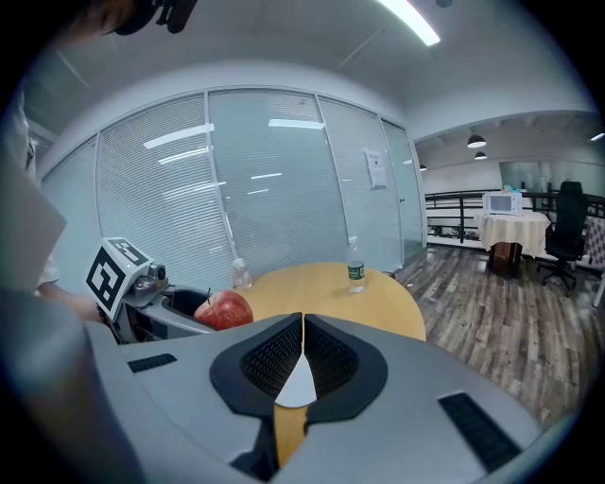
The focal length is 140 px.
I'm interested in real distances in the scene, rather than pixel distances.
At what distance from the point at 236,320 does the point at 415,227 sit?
113.78 inches

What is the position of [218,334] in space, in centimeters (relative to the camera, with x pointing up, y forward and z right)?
(-5.0, 6.4, -4.7)

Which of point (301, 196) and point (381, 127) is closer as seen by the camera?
point (301, 196)

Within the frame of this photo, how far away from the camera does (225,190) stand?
0.922m

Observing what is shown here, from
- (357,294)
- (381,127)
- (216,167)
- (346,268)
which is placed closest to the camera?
(357,294)

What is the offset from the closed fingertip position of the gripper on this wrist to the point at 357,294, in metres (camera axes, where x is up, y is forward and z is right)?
(-0.155, 0.433, 0.226)

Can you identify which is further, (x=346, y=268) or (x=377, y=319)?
(x=346, y=268)

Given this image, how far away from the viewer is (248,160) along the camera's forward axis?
95.8cm

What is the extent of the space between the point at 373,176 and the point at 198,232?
1.878 m

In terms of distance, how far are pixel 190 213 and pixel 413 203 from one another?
298.0 cm

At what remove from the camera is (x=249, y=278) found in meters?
0.834

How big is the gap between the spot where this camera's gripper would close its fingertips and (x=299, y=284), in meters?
0.658

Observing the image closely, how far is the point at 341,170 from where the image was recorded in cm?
132.6

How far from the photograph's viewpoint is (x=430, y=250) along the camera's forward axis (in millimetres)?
2168

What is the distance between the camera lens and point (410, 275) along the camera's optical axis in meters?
1.714

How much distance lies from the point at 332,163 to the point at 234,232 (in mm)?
1089

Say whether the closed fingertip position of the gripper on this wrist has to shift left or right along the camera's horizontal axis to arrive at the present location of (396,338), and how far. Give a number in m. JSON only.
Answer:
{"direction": "right", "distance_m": 0.058}

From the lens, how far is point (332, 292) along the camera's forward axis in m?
0.600

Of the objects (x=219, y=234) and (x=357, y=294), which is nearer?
(x=357, y=294)

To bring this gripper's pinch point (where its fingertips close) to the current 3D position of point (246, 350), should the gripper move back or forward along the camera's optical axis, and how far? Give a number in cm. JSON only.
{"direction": "back", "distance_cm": 5.2}

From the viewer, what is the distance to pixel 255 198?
1021 mm

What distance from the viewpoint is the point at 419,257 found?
2083mm

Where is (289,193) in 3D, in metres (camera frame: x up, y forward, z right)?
(0.409, 1.129, -0.114)

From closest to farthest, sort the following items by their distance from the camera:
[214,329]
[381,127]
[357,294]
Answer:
1. [214,329]
2. [357,294]
3. [381,127]

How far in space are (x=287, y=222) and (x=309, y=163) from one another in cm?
57.7

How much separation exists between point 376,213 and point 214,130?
1.829 m

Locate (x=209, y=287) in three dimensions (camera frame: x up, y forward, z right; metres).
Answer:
(-0.337, 0.935, -0.710)
